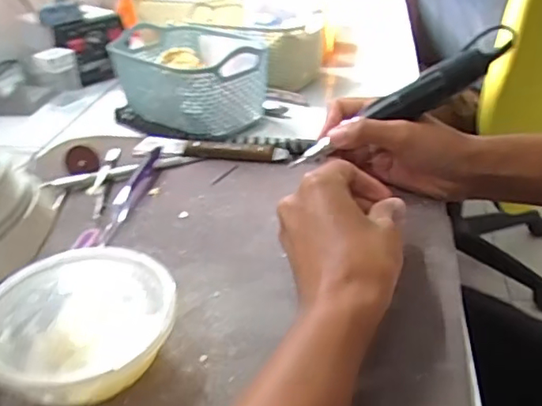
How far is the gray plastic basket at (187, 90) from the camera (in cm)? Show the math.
Opposite edges: (107, 52), (268, 52)
Actual size ≈ 17.9 cm
Size in the image = 268 − 107 = 161 px
Focal length ≈ 570 px
Distance from the camera = focal length × actual size ÷ size in the image = 570 × 17.9 ÷ 161 = 63.4 cm
